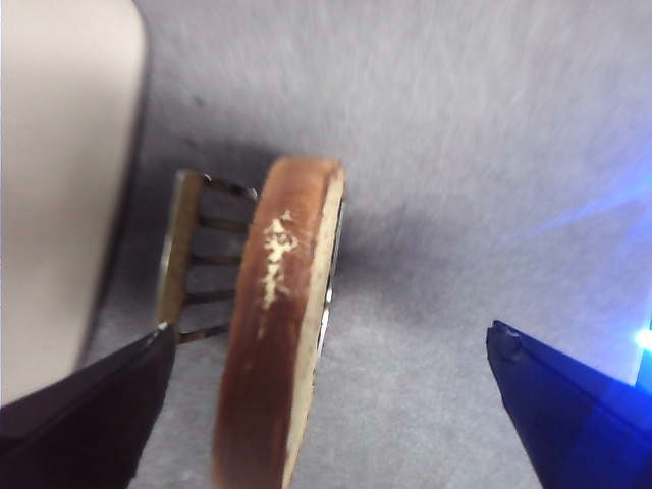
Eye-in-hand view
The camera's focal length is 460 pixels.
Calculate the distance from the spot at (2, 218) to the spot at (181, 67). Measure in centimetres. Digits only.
12.9
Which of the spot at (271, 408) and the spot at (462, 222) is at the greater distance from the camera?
spot at (462, 222)
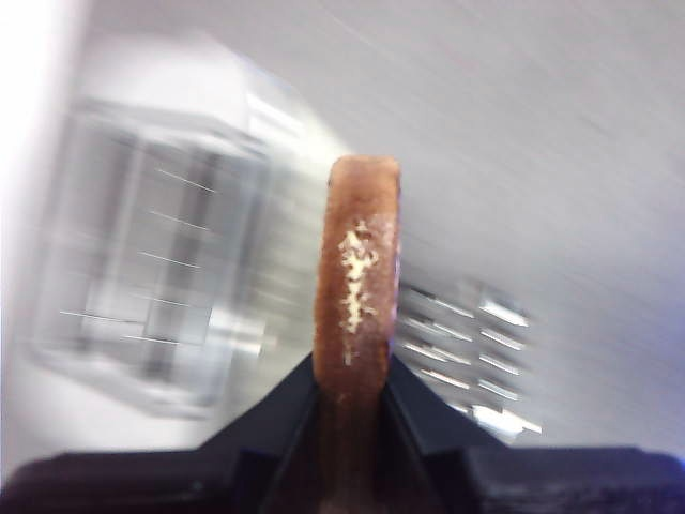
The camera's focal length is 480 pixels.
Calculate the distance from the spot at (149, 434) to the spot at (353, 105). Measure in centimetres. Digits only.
31.4
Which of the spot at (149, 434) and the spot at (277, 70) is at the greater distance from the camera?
spot at (277, 70)
